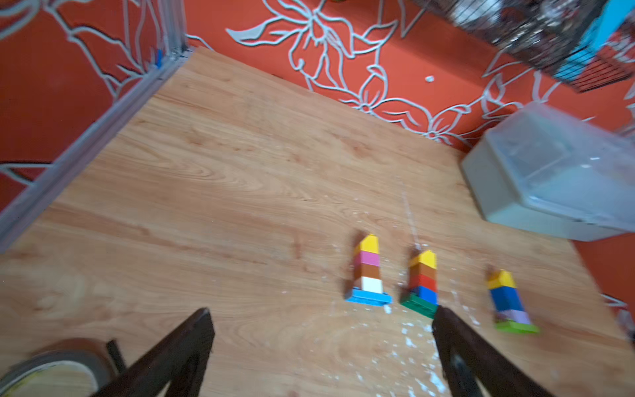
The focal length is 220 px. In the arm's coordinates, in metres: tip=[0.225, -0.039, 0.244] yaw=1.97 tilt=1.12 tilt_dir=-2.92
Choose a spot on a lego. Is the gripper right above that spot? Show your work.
Lego: pixel (422, 278)
Where the gripper would land: (257, 347)
Error right in the image ≈ 0.246 m
Error up in the image ≈ 0.089 m
Image right, in the arm's axes = (cos(yaw), sin(yaw)) = (cos(1.97), sin(1.97)) = (-0.389, 0.921)
Image up, in the arm's axes = (-sin(yaw), cos(yaw)) = (-0.921, -0.389)
Move = error right × image right + error up × image up = 0.246 × (-0.389, 0.921) + 0.089 × (-0.921, -0.389) = (-0.178, 0.192) m
Target = tip + move = (0.225, -0.039) + (-0.178, 0.192) = (0.047, 0.153) m
Length of the move = √((-0.178)² + 0.192²) = 0.262 m
Lined up (within 0.02 m)? 0.262 ≥ 0.02, so no
